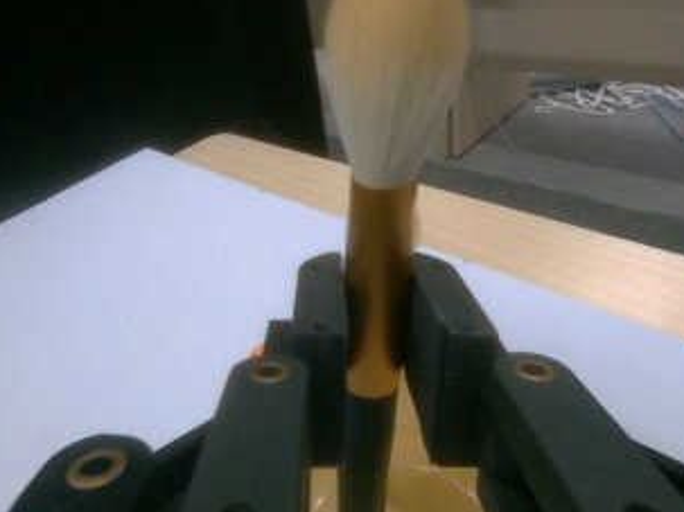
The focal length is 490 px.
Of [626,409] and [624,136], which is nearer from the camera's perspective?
[626,409]

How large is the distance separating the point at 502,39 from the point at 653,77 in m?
0.420

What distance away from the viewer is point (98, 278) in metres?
0.366

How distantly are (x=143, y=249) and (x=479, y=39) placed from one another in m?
1.434

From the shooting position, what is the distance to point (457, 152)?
70.68 inches

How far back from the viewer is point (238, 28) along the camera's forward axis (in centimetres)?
108.8

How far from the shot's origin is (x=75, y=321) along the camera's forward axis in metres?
0.331

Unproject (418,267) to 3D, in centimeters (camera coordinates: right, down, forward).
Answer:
(1.5, 0.2, 10.0)

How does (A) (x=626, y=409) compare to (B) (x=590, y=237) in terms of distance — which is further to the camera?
(B) (x=590, y=237)

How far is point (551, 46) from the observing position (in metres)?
1.420

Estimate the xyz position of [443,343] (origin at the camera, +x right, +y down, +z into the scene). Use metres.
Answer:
(0.016, 0.014, 0.076)

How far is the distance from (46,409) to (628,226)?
59.96 inches

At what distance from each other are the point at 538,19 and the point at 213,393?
148.3 cm

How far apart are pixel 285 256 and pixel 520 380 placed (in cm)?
29.9

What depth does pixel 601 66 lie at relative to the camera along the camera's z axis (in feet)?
4.547

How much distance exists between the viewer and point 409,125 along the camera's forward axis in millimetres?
82

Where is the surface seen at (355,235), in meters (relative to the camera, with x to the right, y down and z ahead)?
(0.002, -0.004, 0.093)

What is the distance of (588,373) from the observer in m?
0.251

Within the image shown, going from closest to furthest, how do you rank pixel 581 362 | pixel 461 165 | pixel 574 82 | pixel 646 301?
pixel 581 362 < pixel 646 301 < pixel 461 165 < pixel 574 82

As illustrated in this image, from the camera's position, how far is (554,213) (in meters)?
1.510

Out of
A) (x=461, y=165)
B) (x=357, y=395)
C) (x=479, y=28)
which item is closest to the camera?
(x=357, y=395)

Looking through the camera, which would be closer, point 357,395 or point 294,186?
point 357,395

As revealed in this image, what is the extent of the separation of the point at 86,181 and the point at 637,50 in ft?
4.610
